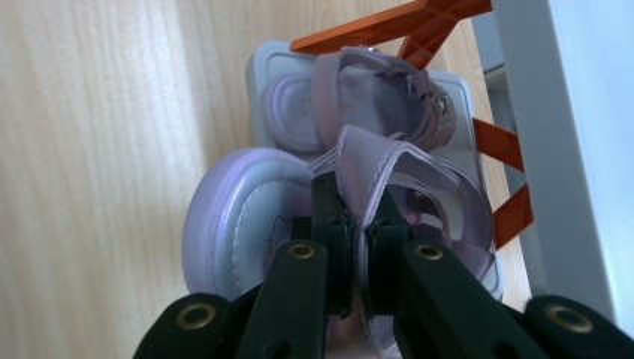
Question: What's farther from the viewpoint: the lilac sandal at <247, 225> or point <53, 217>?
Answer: Point <53, 217>.

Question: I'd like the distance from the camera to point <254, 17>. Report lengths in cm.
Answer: 23.5 cm.

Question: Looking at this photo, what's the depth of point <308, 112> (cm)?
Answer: 22.3 cm.

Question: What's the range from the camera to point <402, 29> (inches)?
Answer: 8.9 in.

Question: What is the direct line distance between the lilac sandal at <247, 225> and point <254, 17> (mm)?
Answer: 184 mm.

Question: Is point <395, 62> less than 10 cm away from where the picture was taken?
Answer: Nope.

